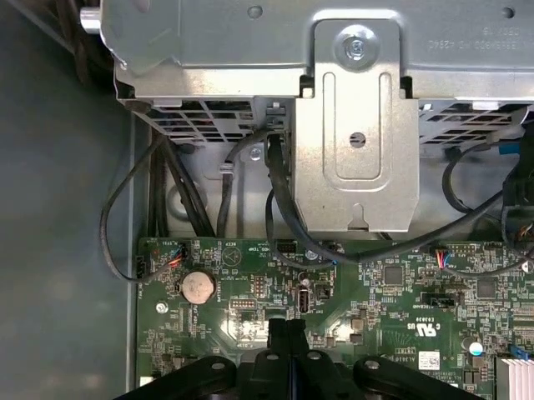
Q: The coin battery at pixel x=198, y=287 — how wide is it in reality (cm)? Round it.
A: 2 cm
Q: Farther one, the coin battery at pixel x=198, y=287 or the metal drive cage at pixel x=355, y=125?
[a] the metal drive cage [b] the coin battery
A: b
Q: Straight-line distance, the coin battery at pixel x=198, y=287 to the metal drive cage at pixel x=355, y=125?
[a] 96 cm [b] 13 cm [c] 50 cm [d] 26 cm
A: b
